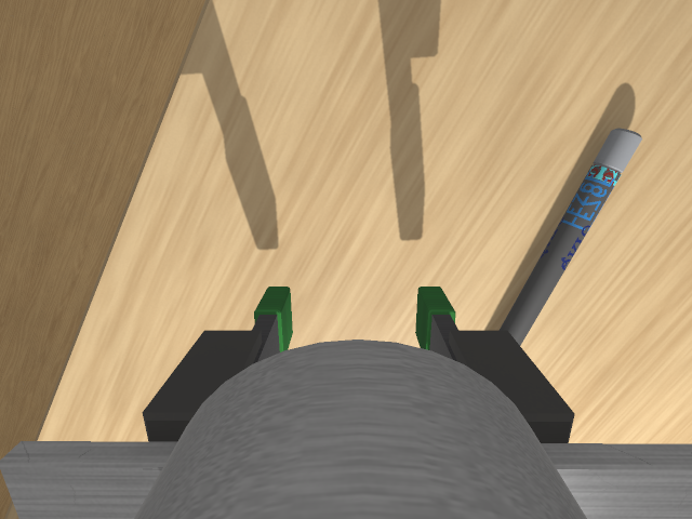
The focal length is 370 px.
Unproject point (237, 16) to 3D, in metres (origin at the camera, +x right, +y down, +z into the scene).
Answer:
(-0.038, -0.084, 0.130)

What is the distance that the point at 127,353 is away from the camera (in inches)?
6.69

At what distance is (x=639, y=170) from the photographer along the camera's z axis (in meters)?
0.149

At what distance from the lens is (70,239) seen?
93.7cm

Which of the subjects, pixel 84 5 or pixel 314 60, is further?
pixel 84 5

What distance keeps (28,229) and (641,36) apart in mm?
1193

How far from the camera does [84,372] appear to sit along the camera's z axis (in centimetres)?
17.3

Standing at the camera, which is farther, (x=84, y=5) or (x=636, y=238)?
(x=84, y=5)

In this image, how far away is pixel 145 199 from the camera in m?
0.148

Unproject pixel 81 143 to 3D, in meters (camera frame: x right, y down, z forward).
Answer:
(-0.612, -0.269, 0.867)

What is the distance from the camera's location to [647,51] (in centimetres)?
13.6

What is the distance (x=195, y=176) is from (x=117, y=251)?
0.047 meters

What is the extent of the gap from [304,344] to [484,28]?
0.470 ft

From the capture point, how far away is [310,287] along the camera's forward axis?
0.162 m

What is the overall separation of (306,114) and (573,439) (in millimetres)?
203

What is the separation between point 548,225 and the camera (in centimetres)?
15.5

